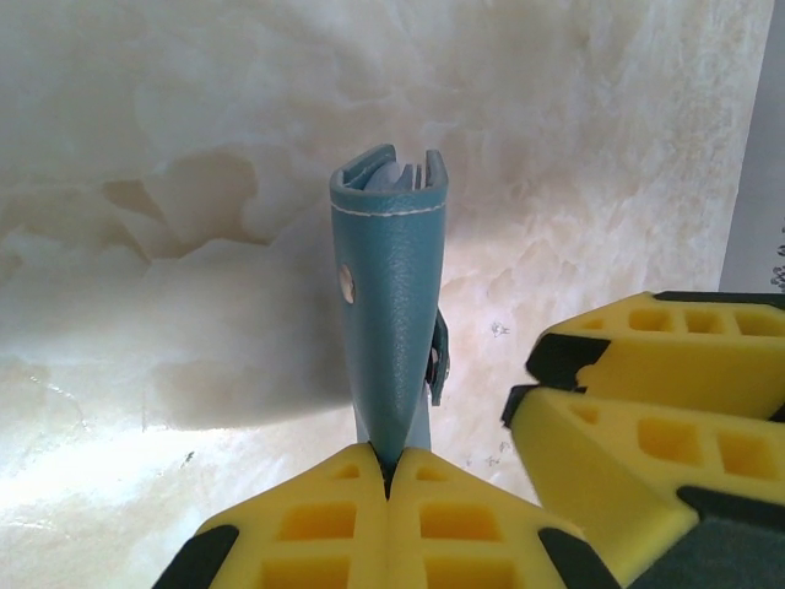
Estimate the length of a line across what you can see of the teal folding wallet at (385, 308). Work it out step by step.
Actual size: about 1.6 cm
Edge pixels: (342, 308), (436, 308)
Size in the image = 436 - 342 = 94 px
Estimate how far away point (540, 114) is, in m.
0.23
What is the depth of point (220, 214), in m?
0.13
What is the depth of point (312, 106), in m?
0.15
